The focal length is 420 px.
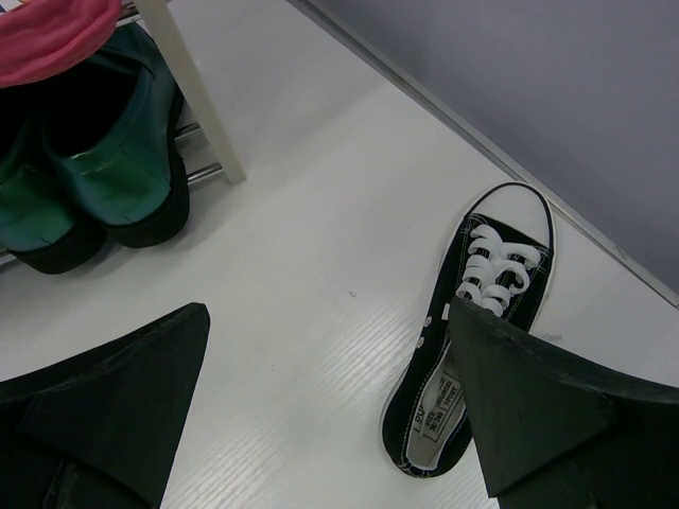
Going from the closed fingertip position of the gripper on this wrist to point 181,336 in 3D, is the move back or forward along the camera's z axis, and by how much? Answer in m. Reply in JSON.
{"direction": "back", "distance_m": 0.024}

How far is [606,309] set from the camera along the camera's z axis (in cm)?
35.4

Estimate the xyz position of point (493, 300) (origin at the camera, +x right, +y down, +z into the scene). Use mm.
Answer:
(102, 29, 281)

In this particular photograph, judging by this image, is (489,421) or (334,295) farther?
(334,295)

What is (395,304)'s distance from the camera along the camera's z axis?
36.4cm

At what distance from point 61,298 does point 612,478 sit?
1.434 feet

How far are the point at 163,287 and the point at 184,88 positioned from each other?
17.6 centimetres

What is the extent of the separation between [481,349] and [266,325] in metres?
0.270

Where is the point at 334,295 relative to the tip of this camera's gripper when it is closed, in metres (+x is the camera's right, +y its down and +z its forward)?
(-0.001, 0.014, 0.221)

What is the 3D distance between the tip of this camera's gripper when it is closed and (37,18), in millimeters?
195

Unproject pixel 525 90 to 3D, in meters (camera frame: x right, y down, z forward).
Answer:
(0.172, -0.156, 0.389)

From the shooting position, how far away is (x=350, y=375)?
342mm

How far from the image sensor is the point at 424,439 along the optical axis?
0.292 meters

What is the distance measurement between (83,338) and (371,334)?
0.831 feet

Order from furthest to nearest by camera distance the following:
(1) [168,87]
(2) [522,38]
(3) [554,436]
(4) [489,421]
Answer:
1. (1) [168,87]
2. (2) [522,38]
3. (4) [489,421]
4. (3) [554,436]

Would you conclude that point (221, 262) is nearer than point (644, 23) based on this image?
No

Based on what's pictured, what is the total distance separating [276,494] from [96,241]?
0.254 m

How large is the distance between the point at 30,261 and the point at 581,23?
0.469 metres

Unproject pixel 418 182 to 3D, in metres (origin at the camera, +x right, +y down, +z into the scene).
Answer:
(0.075, -0.073, 0.411)

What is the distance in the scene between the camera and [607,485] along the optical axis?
0.210 feet

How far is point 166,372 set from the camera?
0.114 meters

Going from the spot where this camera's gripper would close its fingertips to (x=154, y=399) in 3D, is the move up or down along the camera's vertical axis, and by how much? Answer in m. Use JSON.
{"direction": "down", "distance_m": 0.017}

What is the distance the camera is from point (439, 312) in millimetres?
312

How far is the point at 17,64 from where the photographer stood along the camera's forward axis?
0.658ft

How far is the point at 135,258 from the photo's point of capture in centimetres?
39.3

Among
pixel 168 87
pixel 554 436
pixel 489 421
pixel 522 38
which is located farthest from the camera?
pixel 168 87

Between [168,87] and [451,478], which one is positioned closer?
[451,478]
